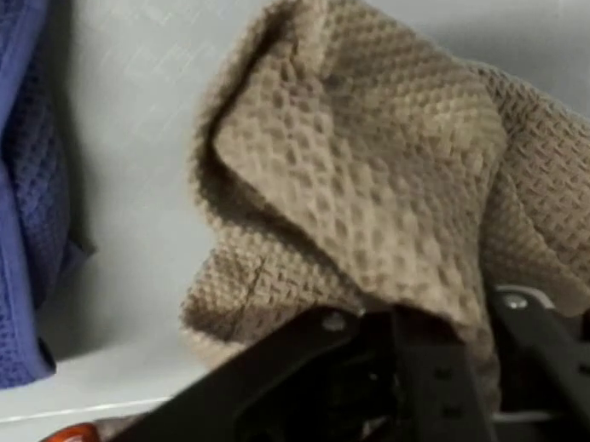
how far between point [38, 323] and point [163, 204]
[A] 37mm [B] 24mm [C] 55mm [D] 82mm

[D]

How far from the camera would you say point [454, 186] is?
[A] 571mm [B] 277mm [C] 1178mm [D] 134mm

[D]

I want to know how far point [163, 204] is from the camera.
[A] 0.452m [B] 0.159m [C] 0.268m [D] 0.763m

[C]

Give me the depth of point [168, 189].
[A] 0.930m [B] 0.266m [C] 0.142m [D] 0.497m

[B]

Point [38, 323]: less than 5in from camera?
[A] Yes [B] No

[B]

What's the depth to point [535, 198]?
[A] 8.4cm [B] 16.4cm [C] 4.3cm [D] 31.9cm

[B]

